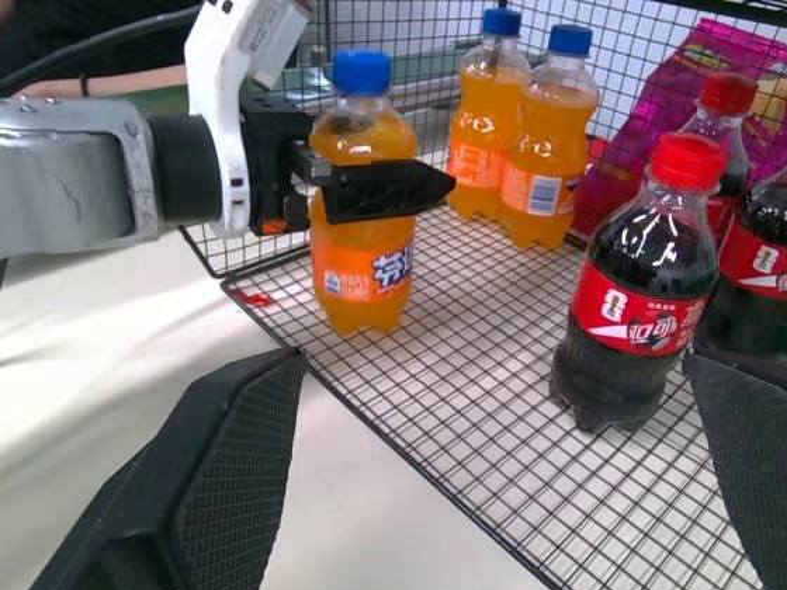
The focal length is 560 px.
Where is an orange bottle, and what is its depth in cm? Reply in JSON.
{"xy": [560, 97], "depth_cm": 39.2}
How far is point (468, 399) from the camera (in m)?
0.330
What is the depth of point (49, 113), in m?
0.203
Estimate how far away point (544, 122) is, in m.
0.402
